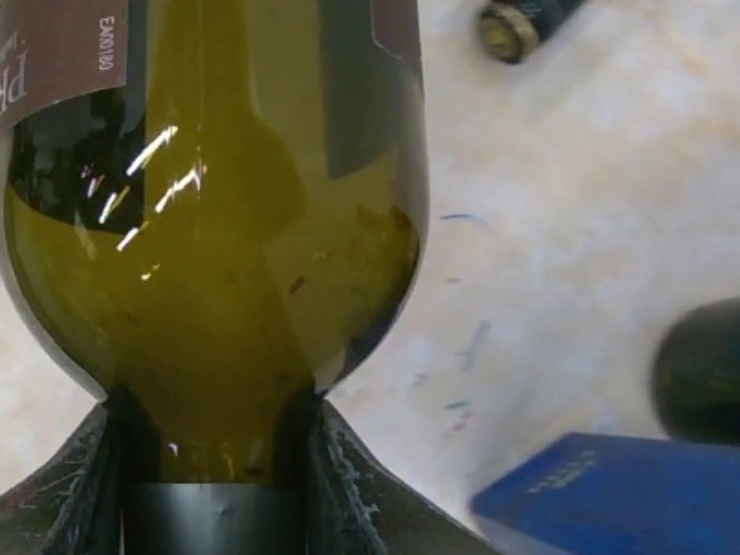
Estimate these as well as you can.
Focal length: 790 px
As far as I can tell, pixel x=568, y=530 is 0.263 m from the camera.
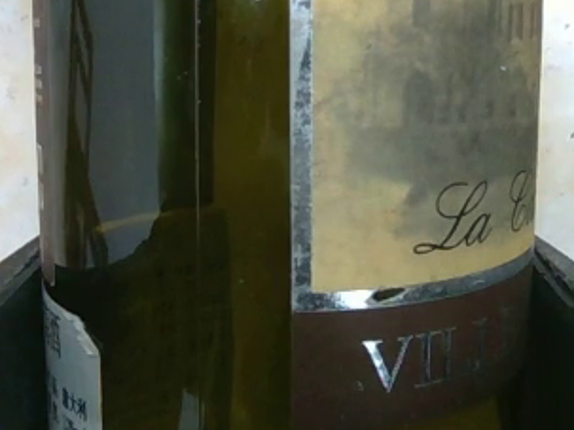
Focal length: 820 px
As far as I can tell, pixel x=169, y=186 is 0.092 m from the camera.
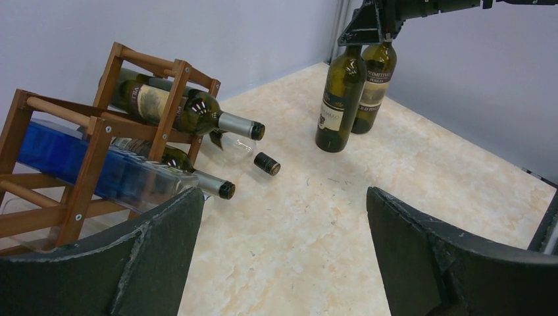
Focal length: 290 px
As far as I can tell, pixel x=502, y=54 is 0.647 m from the camera.
